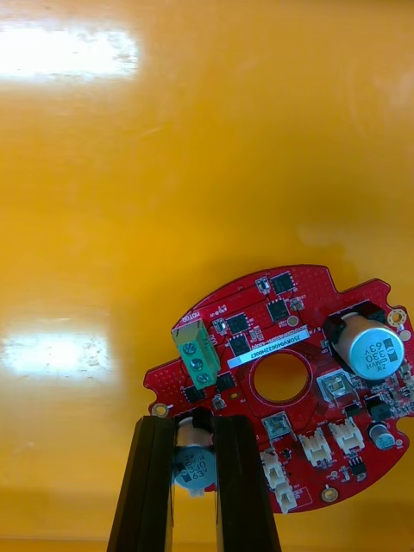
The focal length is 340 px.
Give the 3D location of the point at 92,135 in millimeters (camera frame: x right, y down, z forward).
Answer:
(-33, -41, 105)

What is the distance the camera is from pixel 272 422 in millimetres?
115

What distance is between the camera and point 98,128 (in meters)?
0.10

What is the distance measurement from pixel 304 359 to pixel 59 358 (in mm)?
96

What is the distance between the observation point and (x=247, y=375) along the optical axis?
113 mm

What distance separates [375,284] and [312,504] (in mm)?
81

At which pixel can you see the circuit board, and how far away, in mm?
(285, 379), 135 mm

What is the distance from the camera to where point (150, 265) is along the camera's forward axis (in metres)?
0.12

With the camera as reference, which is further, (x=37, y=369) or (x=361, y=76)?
(x=37, y=369)

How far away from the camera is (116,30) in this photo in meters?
0.09

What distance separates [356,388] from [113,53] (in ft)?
0.42

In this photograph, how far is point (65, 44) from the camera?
95mm

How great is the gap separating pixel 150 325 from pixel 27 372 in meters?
0.06

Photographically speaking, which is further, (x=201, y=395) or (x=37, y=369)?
(x=37, y=369)

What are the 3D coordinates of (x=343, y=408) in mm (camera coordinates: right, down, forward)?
(49, 47, 113)

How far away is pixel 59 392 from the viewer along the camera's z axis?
0.14 m

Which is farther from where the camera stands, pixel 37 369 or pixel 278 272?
pixel 37 369

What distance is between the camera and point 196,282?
125mm
